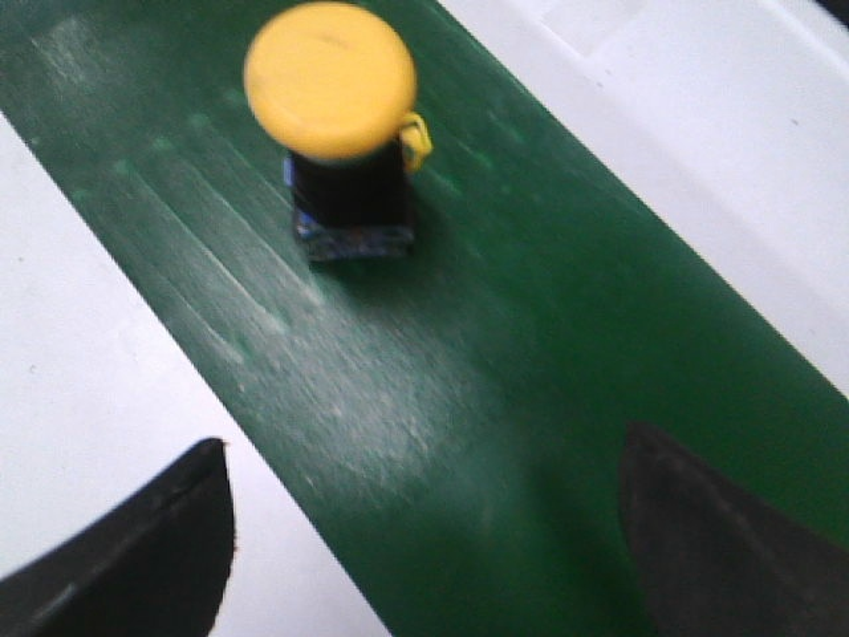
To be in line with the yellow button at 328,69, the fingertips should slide 24 millimetres to the left.
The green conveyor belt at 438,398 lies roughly 82 millimetres from the fingertips.
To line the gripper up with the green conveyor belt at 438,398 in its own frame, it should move 2 millimetres to the right and 26 millimetres down.
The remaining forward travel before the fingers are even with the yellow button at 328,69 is 54 millimetres.
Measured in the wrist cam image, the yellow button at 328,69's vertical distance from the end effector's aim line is 68 millimetres up.
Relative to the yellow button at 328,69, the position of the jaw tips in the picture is lower.
